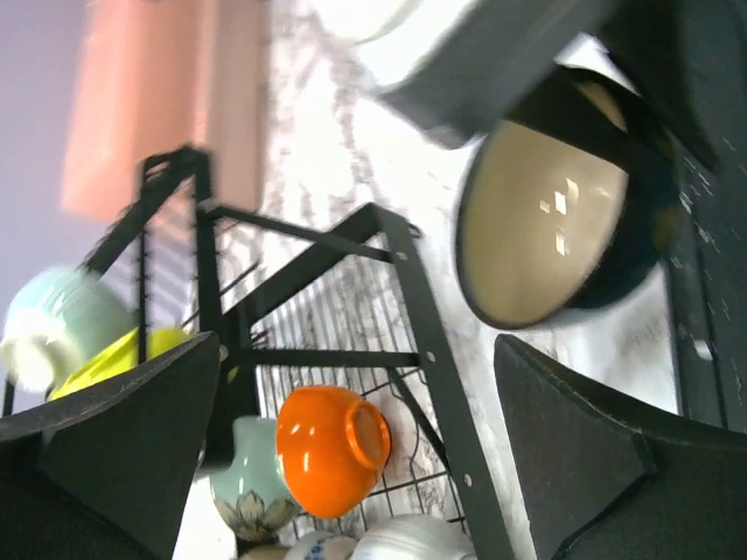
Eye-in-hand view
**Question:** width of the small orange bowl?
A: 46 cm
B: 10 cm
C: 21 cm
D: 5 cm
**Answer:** B: 10 cm

